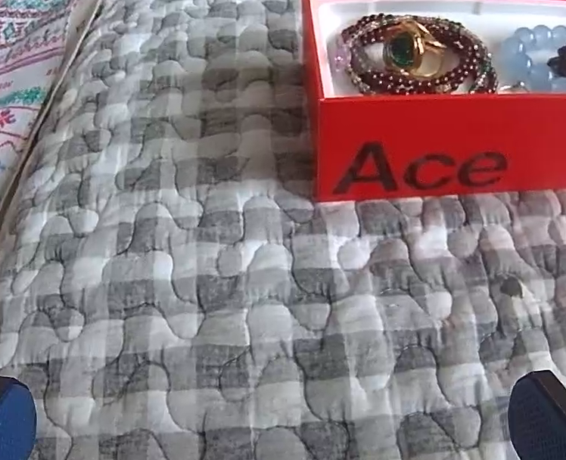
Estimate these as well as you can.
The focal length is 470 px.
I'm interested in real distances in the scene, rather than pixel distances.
Can you estimate how far the spot at pixel [287, 378] is from the spot at pixel [367, 308]? -> That's roughly 4.0 cm.
Does the spot at pixel [421, 152] appear deeper in the image than the spot at pixel [81, 139]? -> No.
So which is further, the spot at pixel [116, 55] or the spot at pixel [474, 101]? -> Farther: the spot at pixel [116, 55]
Work out how far the spot at pixel [420, 390] is from the spot at pixel [474, 101]. -> Close to 10.4 cm.
Estimate the distance between the camera and the spot at pixel [287, 378]. -> The camera is 18.7 cm from the spot at pixel [287, 378].
distance from the spot at pixel [81, 139] to the spot at pixel [116, 55]? -> Around 6.8 cm.
Camera distance of the spot at pixel [420, 390]? -> Estimated at 18.4 cm.
Depth estimate for the spot at pixel [367, 308], please. -> Its depth is about 20.3 cm.
